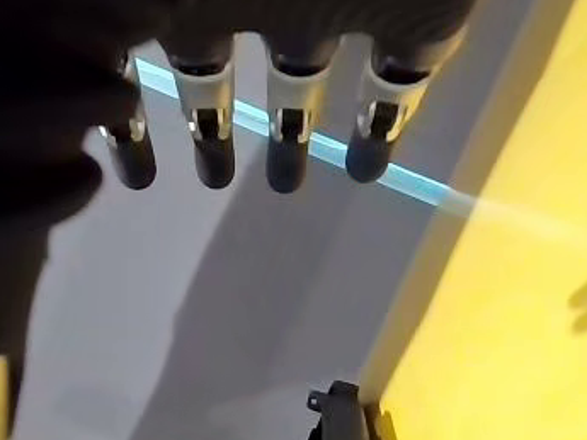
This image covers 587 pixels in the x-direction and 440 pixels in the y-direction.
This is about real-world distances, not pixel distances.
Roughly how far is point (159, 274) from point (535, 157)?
0.594 metres

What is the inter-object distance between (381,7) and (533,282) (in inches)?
8.64

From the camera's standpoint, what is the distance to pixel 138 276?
0.822 meters

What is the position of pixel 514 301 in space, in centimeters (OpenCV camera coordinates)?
(11.1, 4.3, 28.6)

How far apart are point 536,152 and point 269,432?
59.7 cm

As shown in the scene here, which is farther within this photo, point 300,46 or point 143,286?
point 143,286

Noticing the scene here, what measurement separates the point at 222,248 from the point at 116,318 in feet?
0.668

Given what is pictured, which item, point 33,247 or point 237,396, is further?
point 237,396

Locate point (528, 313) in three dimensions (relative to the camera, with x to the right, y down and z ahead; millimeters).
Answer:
(109, 45, 264)

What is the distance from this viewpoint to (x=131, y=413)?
80.3 cm

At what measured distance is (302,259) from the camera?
817mm

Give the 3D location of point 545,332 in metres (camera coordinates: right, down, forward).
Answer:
(0.107, 0.049, 0.241)

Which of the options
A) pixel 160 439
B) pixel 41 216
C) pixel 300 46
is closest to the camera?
pixel 41 216

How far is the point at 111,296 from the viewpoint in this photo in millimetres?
820

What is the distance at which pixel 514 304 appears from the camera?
0.283 m

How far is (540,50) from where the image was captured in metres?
0.468

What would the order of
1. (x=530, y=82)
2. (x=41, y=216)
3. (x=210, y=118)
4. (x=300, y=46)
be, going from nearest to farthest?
(x=41, y=216) < (x=300, y=46) < (x=210, y=118) < (x=530, y=82)

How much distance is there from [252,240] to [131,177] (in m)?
0.608

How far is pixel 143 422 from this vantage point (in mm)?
802

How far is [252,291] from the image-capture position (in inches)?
32.10

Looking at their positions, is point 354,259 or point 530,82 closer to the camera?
point 530,82

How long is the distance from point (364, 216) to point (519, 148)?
0.423m

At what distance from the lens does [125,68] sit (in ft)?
0.232
